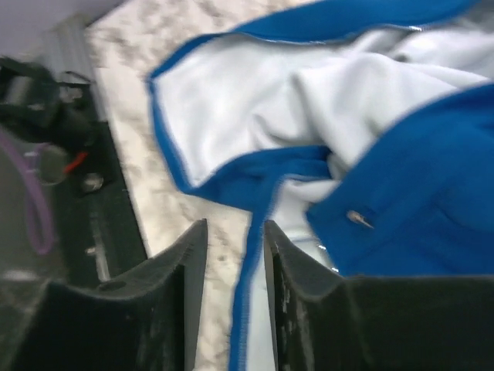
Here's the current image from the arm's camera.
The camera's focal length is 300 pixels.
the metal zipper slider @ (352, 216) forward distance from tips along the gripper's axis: 7.4 cm.
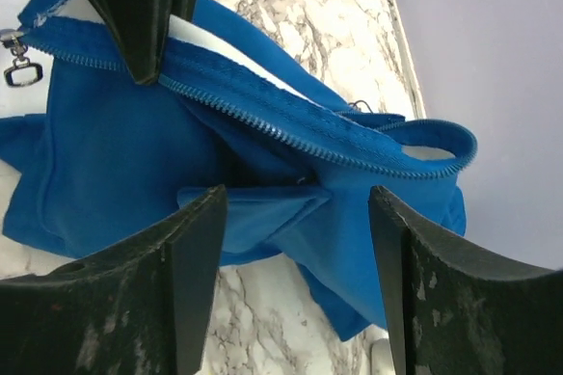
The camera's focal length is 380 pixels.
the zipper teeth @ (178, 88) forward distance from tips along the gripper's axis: 3.0 cm.
